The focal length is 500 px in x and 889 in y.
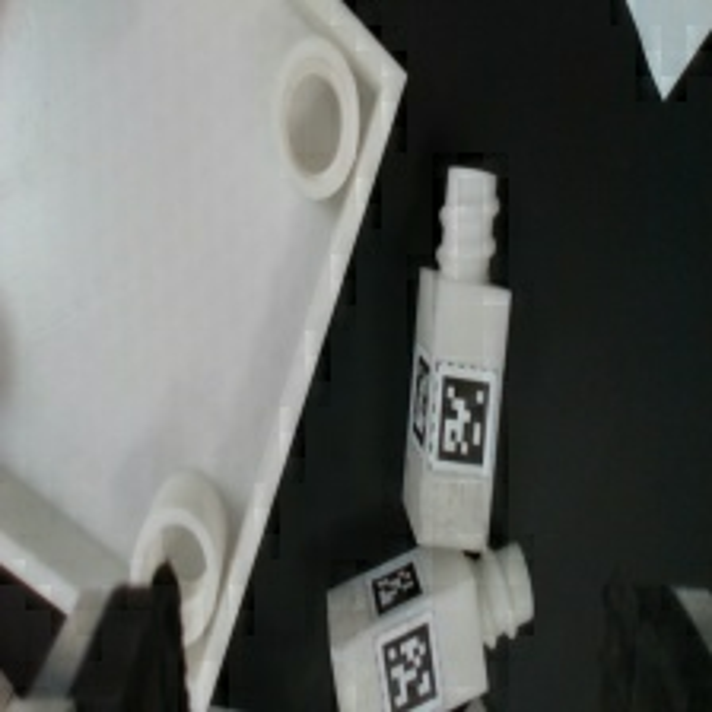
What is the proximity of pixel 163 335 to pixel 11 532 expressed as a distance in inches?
2.68

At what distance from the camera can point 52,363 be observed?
0.677ft

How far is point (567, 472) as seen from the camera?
0.801ft

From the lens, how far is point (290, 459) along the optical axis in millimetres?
226

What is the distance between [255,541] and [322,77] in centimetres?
10.4

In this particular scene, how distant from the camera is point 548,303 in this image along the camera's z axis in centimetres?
23.5

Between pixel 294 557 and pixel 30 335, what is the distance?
0.396 ft

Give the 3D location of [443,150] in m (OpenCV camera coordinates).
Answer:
(0.036, -0.050, 0.222)

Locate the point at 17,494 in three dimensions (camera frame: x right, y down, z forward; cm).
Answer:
(-13.8, 3.3, 20.2)

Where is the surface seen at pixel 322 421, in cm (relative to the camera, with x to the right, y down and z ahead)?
(-1.7, 1.8, 22.6)

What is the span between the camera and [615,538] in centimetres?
25.1

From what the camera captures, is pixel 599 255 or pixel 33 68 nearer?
pixel 33 68

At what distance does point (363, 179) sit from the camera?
0.189 m

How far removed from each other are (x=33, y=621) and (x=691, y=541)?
313 millimetres

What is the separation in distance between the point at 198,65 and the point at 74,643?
0.162 meters

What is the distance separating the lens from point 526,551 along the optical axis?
0.804 feet

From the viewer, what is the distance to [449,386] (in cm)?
20.2

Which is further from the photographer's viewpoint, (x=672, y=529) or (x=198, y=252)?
(x=672, y=529)

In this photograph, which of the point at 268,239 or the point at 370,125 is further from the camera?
the point at 268,239

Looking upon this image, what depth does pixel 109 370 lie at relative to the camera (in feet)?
0.688

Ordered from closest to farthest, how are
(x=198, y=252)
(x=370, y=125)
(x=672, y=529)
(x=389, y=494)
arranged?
(x=370, y=125)
(x=198, y=252)
(x=389, y=494)
(x=672, y=529)

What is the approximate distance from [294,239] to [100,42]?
0.087 meters

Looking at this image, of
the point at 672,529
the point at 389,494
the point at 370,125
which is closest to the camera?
the point at 370,125
